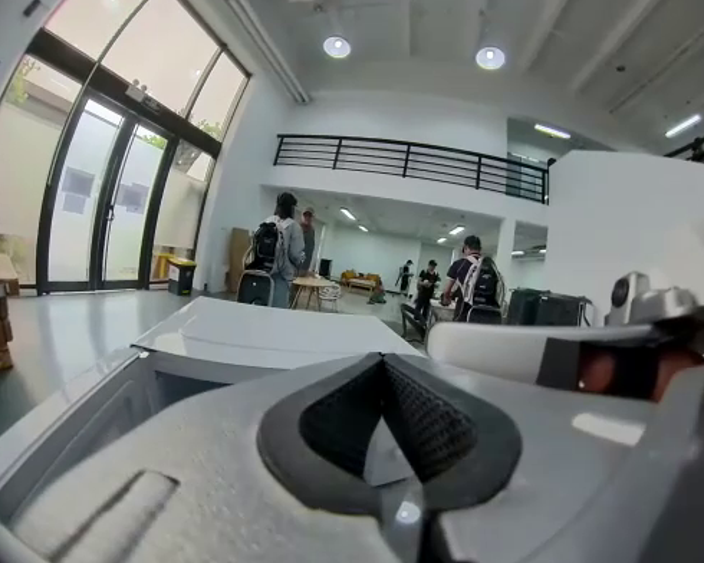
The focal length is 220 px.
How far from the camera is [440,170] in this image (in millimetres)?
3548

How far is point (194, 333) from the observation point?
0.970ft

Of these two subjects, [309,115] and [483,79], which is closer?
[483,79]

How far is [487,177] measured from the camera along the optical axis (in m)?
3.314

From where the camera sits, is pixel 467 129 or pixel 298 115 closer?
pixel 467 129

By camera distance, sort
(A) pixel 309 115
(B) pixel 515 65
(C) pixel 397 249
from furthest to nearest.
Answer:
(C) pixel 397 249 > (A) pixel 309 115 > (B) pixel 515 65

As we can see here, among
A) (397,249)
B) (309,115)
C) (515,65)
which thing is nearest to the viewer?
(515,65)

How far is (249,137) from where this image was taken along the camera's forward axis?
11.713ft

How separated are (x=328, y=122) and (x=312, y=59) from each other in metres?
1.539

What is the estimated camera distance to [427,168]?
11.839ft

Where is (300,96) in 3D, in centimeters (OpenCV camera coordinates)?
(-135.9, -424.5, 400.9)

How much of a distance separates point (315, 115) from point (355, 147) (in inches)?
55.30

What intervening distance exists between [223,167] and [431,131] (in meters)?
4.041

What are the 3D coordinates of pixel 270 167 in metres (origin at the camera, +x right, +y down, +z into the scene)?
(-1.907, -2.514, 4.418)

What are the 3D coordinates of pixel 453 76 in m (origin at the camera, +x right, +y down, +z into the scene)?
(1.941, -4.152, 2.919)

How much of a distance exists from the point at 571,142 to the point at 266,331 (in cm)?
638.1

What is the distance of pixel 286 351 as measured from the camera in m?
0.319

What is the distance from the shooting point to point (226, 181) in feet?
11.441

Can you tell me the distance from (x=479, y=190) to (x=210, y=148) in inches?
196.43

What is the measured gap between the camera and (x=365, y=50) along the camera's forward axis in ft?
9.502

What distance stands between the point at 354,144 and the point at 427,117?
1661 mm

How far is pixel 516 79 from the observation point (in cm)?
248.7

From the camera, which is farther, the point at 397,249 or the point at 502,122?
the point at 397,249
